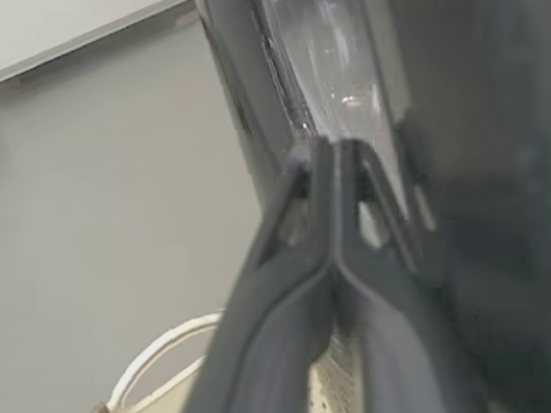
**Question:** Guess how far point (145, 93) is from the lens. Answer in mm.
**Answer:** 1030 mm

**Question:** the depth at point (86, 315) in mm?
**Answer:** 775 mm

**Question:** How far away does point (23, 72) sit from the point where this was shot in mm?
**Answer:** 1014 mm

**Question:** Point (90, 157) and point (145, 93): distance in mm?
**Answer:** 133 mm

